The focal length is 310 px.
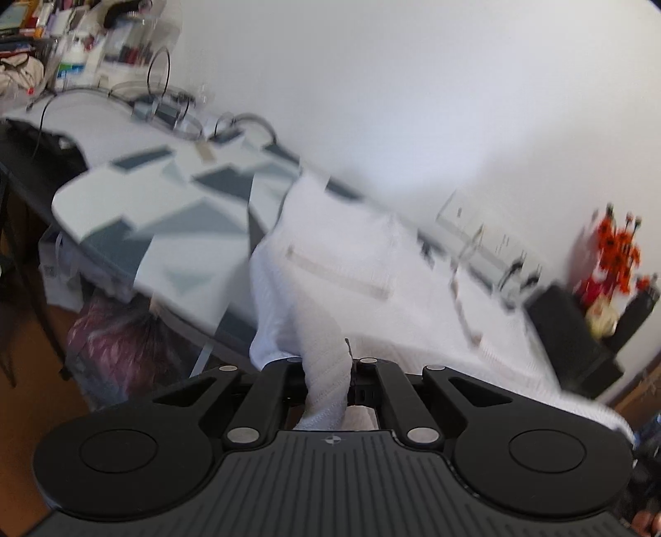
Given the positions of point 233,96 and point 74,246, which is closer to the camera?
point 74,246

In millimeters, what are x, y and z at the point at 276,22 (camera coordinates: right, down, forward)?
(-142, -631, 582)

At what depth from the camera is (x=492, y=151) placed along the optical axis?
68.3cm

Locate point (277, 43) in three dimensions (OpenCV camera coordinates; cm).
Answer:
(-13.8, -57.4, 61.3)

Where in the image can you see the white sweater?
(331, 264)

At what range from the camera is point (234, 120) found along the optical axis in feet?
2.31

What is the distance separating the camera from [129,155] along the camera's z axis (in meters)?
0.36

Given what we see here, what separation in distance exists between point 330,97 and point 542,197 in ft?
2.10

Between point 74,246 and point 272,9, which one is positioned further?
point 272,9

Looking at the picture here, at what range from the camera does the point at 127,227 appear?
291 mm

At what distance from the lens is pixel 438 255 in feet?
2.40

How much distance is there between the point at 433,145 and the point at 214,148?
51.7 cm

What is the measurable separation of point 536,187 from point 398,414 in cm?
88.7

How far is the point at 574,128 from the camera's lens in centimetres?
60.0

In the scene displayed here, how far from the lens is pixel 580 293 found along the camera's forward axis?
721 millimetres

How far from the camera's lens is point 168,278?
0.28 metres

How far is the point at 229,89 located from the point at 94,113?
421 mm
